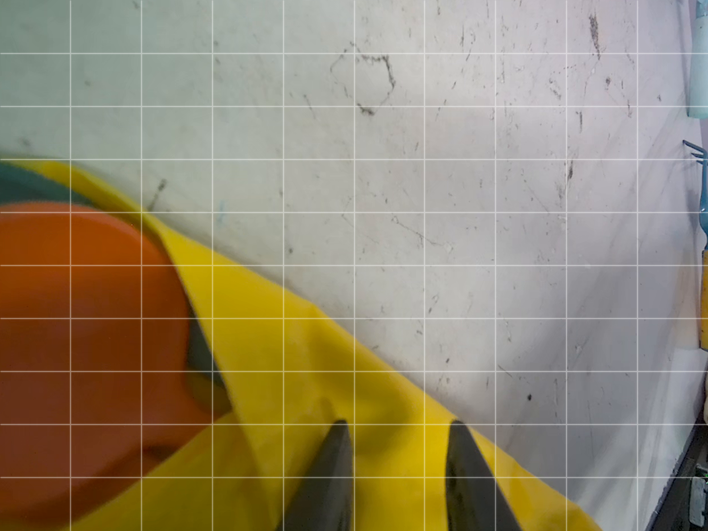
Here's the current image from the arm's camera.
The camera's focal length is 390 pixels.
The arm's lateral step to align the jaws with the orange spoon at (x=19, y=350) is 59mm left.
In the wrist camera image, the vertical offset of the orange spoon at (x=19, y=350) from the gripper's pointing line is 45mm up.
